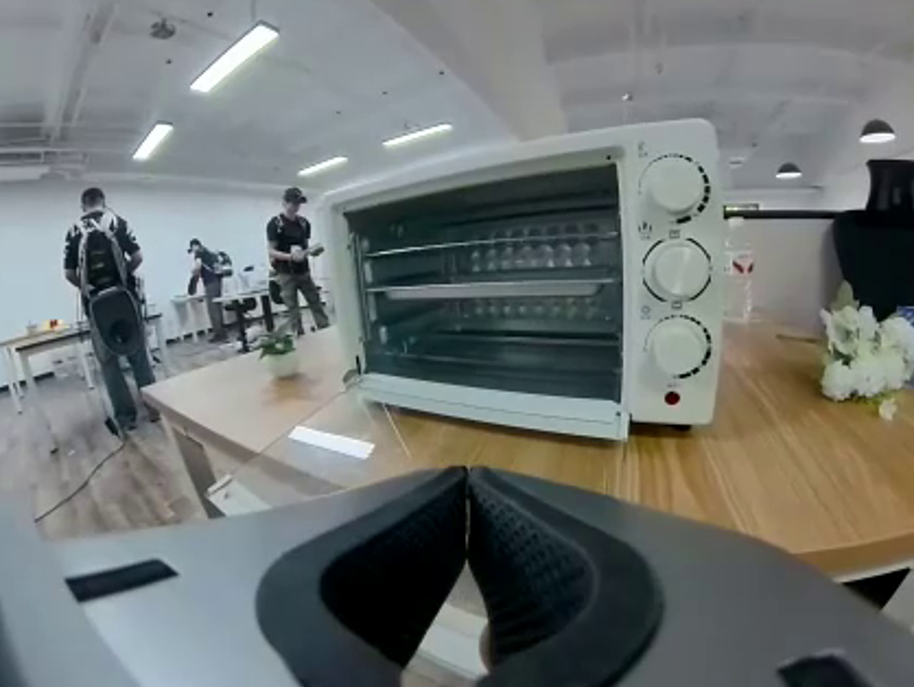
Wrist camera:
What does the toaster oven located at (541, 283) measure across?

10.1 inches

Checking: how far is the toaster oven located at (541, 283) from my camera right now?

12.4 inches

